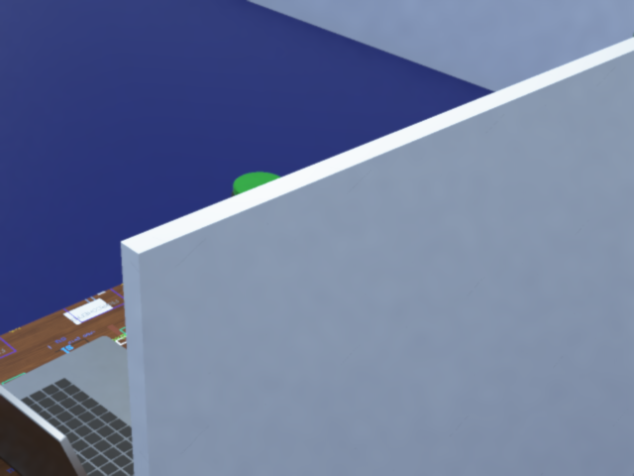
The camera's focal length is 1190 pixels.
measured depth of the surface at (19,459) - 133 centimeters
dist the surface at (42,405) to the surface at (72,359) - 10 centimeters
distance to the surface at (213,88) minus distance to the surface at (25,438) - 312 centimeters
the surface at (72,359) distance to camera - 157 centimeters
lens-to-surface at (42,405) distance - 149 centimeters
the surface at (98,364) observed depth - 156 centimeters
